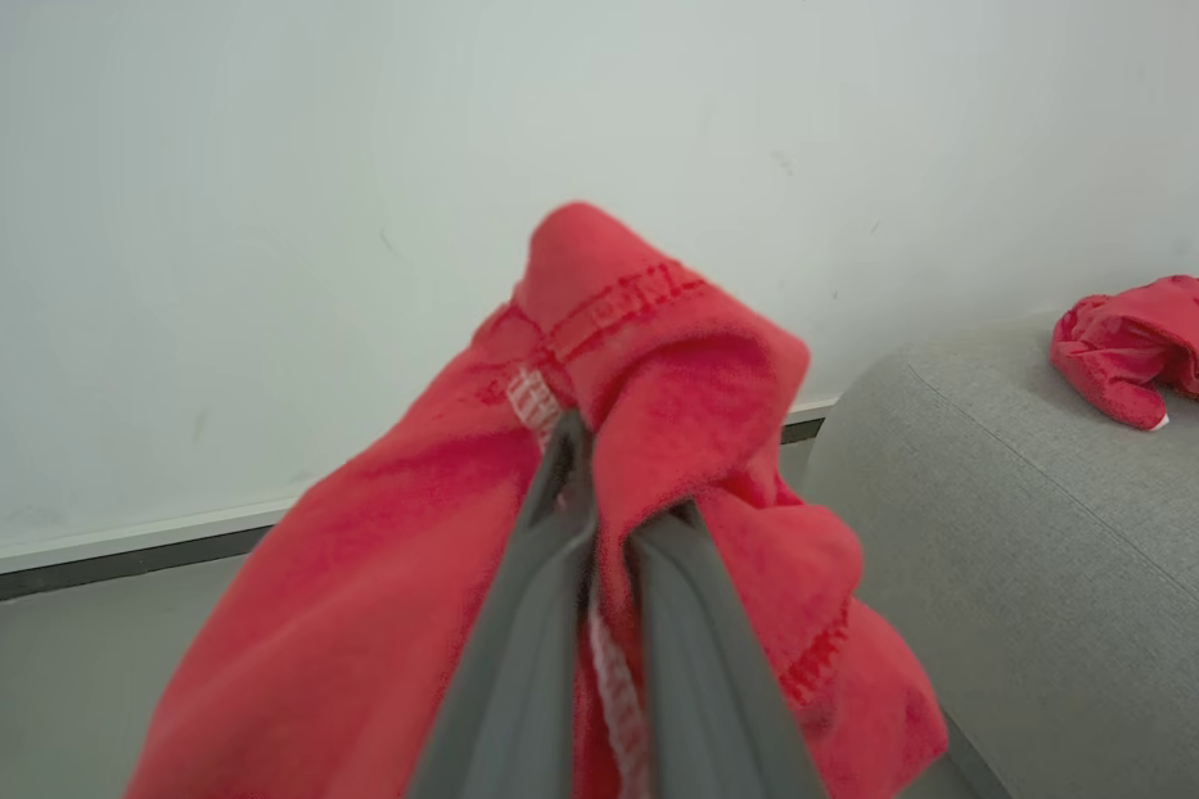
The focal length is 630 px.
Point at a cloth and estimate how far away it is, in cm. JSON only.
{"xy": [1184, 333], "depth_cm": 43.1}
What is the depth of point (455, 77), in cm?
53.1
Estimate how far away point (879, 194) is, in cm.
75.3
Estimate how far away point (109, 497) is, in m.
0.638
